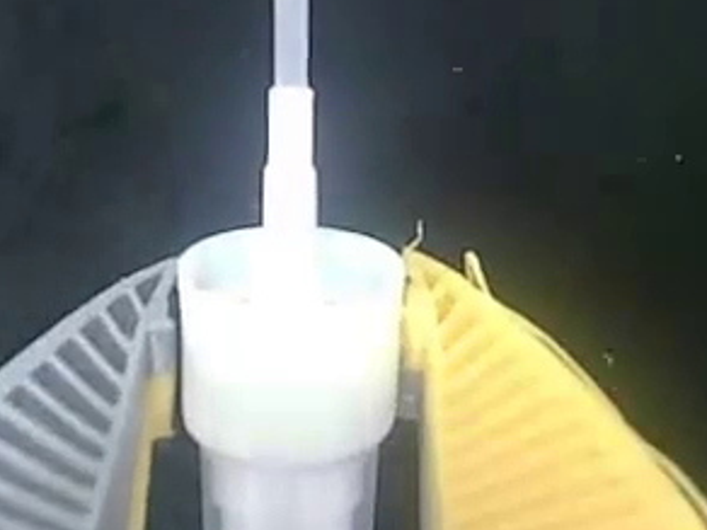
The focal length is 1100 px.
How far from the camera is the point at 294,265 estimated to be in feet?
0.391

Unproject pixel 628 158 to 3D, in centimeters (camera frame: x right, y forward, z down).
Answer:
(4.0, 15.8, -1.5)

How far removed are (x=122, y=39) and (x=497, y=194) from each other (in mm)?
58

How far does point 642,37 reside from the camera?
0.153 meters

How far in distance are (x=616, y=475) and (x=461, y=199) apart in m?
0.066

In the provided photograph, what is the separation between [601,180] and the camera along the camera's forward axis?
159mm

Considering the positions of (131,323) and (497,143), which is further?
(497,143)

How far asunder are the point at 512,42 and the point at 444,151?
0.060 ft

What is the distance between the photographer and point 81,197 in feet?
0.523

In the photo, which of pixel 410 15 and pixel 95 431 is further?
pixel 410 15

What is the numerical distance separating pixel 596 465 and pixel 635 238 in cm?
6.7

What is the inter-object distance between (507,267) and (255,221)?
0.038 metres

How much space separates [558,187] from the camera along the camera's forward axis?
0.160m

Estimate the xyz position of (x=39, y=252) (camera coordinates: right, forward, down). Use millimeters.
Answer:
(-46, 162, -2)

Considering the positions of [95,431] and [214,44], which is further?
[214,44]

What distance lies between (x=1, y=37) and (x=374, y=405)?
0.078 m

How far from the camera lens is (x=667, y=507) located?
9.7 cm

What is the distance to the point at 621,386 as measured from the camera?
169mm

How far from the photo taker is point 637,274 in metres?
0.164

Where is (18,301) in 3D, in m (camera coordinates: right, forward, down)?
(-0.050, 0.164, 0.005)

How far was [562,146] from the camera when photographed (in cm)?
15.8
